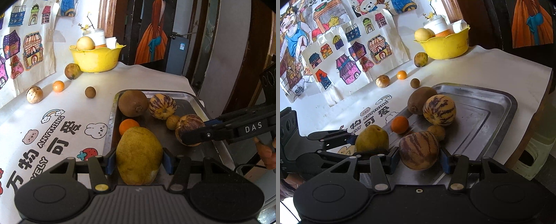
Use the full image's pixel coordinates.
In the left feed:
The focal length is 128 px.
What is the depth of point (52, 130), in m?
0.192
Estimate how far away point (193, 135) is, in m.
0.152
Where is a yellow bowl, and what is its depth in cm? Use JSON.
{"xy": [96, 58], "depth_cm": 36.4}
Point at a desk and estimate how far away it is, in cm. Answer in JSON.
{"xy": [146, 77], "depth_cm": 43.7}
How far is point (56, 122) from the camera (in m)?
0.210
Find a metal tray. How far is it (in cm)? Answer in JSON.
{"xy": [197, 102], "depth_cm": 28.6}
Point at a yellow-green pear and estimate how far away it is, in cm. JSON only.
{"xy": [139, 155], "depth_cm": 11.8}
